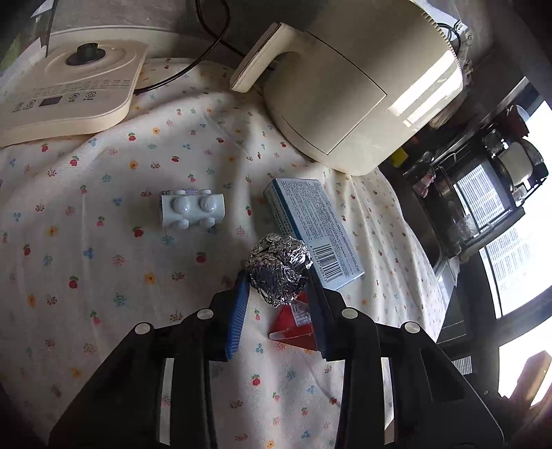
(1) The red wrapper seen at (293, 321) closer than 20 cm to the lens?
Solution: yes
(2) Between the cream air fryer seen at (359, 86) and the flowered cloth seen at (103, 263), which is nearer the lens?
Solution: the flowered cloth
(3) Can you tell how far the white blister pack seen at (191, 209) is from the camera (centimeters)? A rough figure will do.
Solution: 12 cm
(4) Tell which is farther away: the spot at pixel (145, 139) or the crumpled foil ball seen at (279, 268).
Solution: the spot at pixel (145, 139)
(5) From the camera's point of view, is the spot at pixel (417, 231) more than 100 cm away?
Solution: no
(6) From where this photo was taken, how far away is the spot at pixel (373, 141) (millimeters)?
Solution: 245 mm
